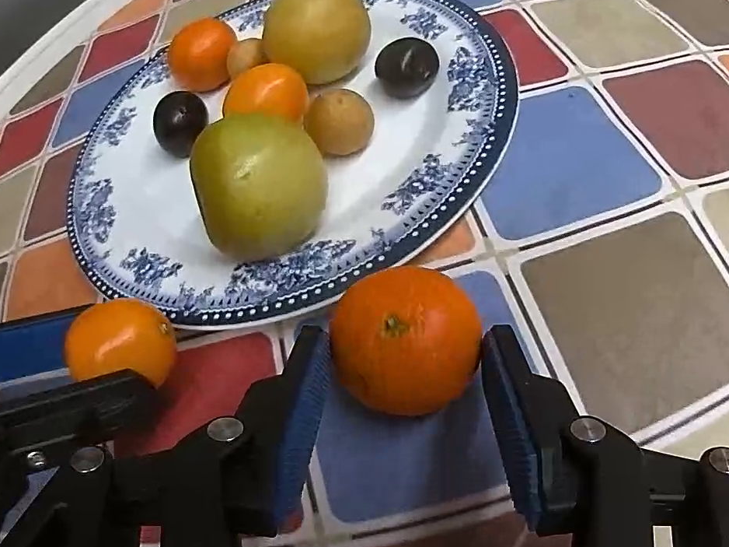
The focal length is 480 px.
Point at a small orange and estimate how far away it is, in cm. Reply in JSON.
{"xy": [113, 336], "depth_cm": 10.8}
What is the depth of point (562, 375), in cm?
13.0
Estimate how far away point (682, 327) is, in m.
0.13
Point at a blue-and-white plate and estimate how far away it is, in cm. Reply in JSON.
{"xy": [134, 224], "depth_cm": 18.0}
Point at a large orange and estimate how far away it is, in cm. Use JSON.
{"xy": [406, 329], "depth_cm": 11.0}
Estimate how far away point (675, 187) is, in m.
0.16
